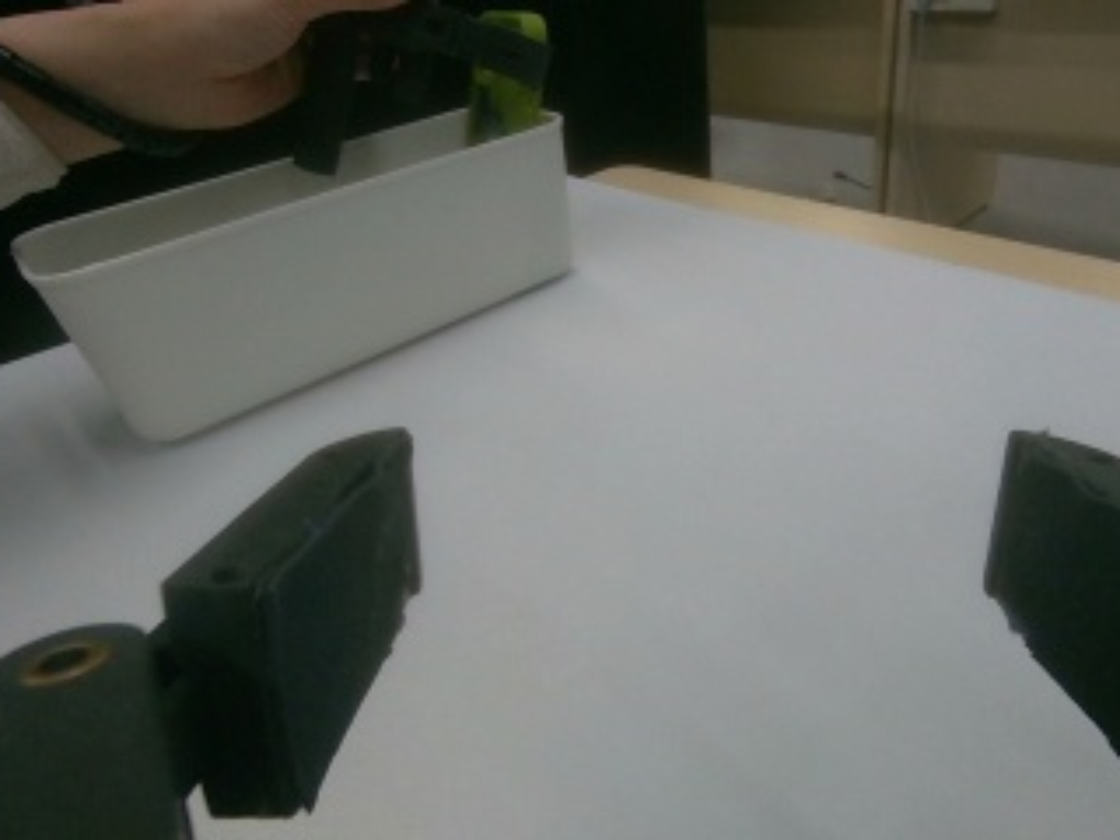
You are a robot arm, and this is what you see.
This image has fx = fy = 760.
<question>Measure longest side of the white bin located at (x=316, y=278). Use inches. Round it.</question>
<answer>approx. 10 in</answer>
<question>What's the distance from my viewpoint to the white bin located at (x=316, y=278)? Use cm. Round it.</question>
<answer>approx. 38 cm</answer>
